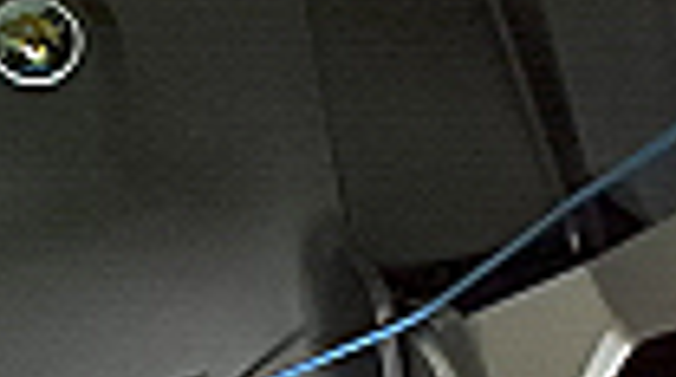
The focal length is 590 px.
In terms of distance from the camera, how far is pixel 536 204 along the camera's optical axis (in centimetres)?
45.6

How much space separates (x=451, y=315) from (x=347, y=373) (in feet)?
0.22

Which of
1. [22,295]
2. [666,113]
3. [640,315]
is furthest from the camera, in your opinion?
[666,113]

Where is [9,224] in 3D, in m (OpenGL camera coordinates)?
(-0.184, -0.020, -0.320)

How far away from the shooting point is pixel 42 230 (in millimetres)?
325

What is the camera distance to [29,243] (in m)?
0.32

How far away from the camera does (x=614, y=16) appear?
0.47 metres

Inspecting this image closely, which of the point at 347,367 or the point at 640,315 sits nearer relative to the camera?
the point at 640,315

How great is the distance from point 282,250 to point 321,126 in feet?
0.27

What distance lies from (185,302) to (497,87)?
0.946 feet

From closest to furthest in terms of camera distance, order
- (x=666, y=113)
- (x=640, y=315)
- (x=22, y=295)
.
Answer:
(x=640, y=315) → (x=22, y=295) → (x=666, y=113)

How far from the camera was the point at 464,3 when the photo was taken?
1.567 ft

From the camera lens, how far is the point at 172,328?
334 millimetres

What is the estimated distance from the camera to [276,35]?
0.37 meters

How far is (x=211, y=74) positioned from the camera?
0.36m

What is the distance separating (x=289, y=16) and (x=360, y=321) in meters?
0.20

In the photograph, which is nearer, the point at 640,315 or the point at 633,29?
the point at 640,315

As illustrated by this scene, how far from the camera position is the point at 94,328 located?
1.070 ft

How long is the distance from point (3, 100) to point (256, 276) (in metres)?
0.18

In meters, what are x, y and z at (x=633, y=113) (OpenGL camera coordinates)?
(0.223, 0.058, -0.461)

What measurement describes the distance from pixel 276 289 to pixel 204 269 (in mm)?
43

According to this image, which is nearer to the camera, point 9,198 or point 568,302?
point 568,302

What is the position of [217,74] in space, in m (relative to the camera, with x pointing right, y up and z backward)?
(-0.075, 0.071, -0.361)
